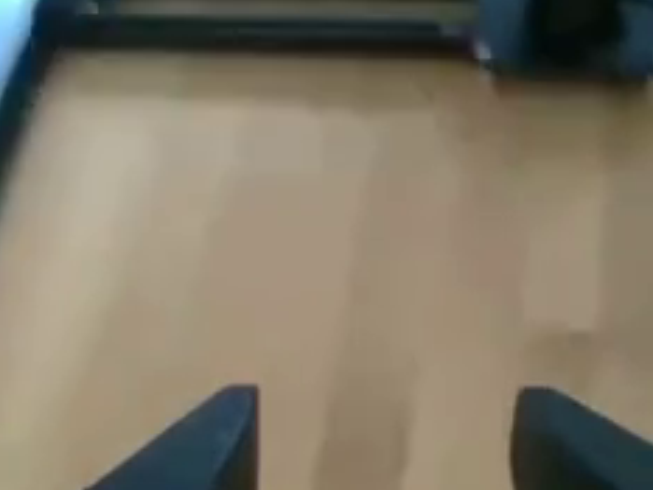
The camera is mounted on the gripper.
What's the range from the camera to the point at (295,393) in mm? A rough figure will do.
488 mm

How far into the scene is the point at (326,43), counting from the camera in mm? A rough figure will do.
604 mm

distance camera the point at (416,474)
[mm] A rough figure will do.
461 mm

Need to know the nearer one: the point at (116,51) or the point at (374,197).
The point at (374,197)

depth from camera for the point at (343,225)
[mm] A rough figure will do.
537 mm

